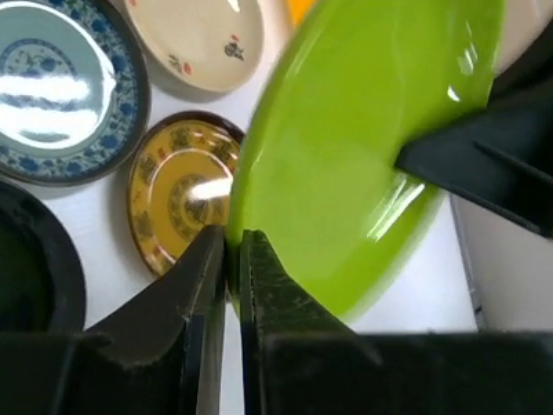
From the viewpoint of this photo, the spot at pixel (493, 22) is 21cm away.
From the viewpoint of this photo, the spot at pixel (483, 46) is 22cm away.
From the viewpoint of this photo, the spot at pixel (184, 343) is 7cm away.
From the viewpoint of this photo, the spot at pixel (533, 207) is 25cm away.
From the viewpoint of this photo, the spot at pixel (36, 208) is 32cm away.
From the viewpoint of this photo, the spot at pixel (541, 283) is 78cm away.
